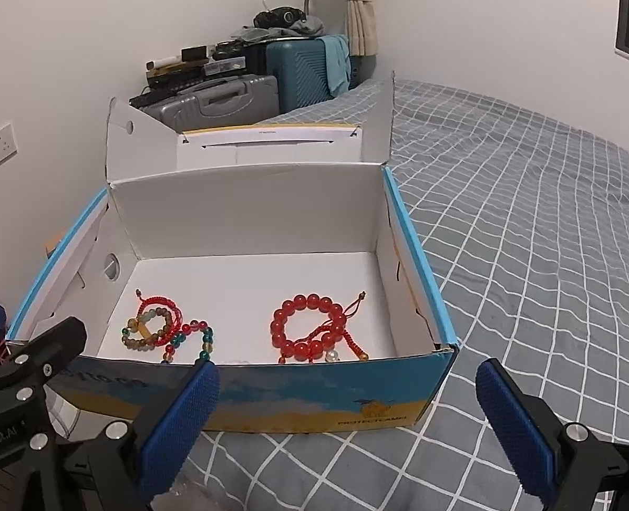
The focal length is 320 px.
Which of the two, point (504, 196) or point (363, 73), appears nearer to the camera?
point (504, 196)

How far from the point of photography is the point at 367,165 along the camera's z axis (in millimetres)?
336

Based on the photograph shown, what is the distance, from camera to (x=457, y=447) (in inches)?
8.26

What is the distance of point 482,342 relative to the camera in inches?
11.55

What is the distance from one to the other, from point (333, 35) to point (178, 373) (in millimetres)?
1323

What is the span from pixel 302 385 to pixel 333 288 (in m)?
0.191

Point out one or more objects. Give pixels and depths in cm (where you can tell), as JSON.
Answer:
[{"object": "big red bead bracelet", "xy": [308, 324]}, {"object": "bed", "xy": [578, 258], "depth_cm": 39.7}, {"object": "multicolour glass bead bracelet", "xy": [187, 339]}]

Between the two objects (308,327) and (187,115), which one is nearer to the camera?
(308,327)

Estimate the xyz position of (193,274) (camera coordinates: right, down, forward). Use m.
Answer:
(-0.153, 0.022, 0.389)

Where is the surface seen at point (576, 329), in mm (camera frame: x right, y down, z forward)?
(308, 84, 284)

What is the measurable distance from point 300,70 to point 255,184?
87.2cm

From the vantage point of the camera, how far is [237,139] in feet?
1.827

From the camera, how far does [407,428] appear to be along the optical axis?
23.2 cm

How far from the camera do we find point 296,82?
3.358 ft

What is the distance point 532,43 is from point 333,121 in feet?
2.680

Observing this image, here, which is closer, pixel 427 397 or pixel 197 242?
pixel 427 397

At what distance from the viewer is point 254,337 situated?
1.029 ft

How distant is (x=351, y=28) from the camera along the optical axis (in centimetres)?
106.1
